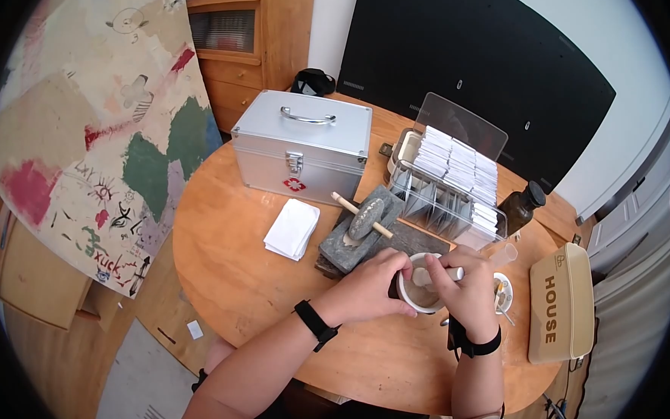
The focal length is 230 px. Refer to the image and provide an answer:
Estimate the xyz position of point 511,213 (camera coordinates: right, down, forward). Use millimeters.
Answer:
(404, 15, 421)

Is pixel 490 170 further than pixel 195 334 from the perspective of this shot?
No

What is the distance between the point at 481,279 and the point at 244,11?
48.31 inches

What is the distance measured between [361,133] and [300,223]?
188 millimetres

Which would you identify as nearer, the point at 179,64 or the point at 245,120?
the point at 245,120

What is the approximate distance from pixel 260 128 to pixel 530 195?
555 mm

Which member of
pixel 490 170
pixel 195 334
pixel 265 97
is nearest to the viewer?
pixel 265 97

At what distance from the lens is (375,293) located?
289 millimetres

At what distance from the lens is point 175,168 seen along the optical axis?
995 mm

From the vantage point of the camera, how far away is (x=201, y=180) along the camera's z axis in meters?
0.483

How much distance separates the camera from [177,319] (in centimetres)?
85.2

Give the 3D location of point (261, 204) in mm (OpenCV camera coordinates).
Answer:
(-152, -10, 467)

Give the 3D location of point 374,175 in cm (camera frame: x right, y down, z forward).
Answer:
(9.6, -8.2, 56.0)

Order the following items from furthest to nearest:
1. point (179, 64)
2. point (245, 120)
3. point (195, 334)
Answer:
point (195, 334) → point (179, 64) → point (245, 120)

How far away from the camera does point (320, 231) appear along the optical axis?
44.6cm

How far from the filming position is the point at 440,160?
1.490ft

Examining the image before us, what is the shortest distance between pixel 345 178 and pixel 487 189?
1.094ft

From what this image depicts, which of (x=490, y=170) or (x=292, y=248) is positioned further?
(x=490, y=170)

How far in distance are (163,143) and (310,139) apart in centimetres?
94.3

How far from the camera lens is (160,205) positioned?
0.957 m

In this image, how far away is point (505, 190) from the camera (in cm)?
98.1

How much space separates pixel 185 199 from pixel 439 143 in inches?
23.44

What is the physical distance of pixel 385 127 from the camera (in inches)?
38.35
